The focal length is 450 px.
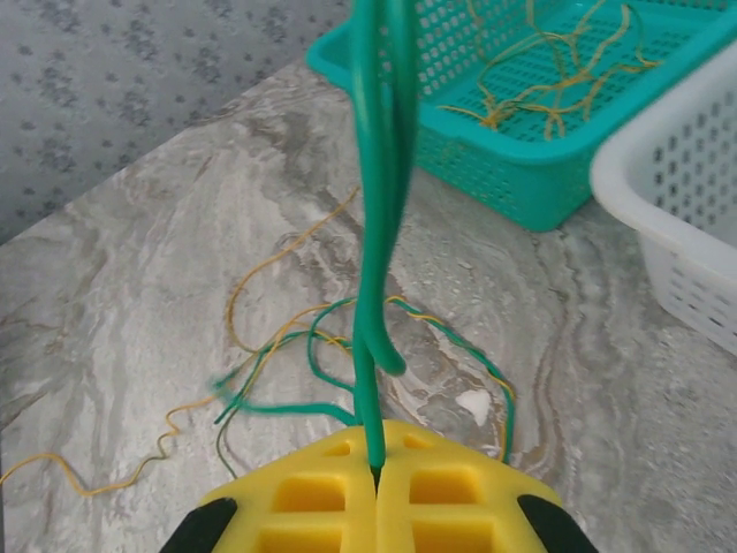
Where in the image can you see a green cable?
(374, 230)

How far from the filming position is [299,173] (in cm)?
45.1

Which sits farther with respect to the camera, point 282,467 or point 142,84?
point 142,84

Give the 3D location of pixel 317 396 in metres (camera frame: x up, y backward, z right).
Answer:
(-0.078, -0.293, -0.034)

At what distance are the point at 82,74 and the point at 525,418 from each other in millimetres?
627

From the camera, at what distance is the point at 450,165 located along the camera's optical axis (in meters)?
0.330

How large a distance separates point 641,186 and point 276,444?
250 millimetres

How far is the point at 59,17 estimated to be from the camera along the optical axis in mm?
509

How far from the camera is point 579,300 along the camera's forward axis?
0.923 feet

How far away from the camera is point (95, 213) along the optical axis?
52.1cm

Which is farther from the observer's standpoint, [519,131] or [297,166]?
[297,166]

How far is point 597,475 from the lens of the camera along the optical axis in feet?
0.727

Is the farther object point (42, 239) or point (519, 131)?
point (42, 239)

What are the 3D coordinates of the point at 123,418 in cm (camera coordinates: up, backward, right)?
(-10.4, -32.7, -18.1)

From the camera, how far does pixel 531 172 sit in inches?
9.72

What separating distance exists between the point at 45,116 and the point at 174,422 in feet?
1.528

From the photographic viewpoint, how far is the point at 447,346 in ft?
0.947

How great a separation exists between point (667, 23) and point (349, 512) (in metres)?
0.529
